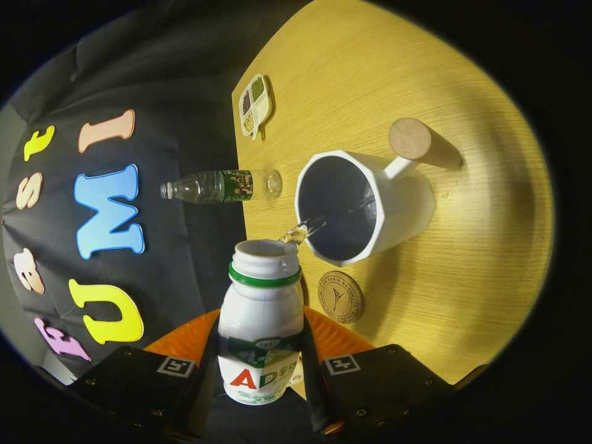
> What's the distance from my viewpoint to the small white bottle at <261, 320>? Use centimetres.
9.2
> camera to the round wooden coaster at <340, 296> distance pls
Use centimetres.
26.7
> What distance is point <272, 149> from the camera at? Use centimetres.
42.1
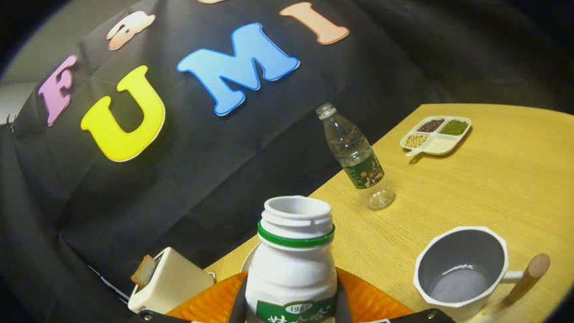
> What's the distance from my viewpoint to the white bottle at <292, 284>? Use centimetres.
8.8
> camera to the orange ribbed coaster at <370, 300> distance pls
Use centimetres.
8.3
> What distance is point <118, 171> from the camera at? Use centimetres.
51.3
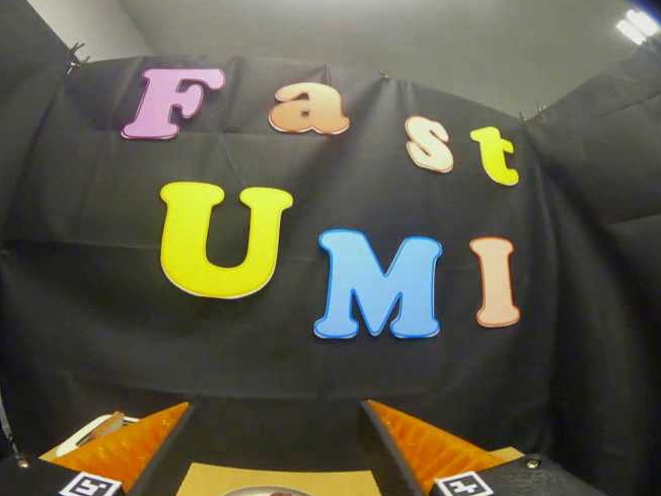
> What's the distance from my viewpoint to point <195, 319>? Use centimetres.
65.4
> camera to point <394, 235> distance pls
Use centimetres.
83.5
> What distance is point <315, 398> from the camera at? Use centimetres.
67.3
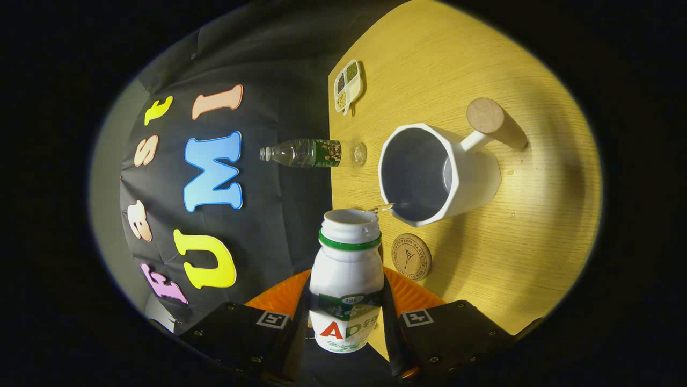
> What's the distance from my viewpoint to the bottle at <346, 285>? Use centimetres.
9.5
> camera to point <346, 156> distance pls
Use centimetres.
35.9
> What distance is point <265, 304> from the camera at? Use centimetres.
7.9
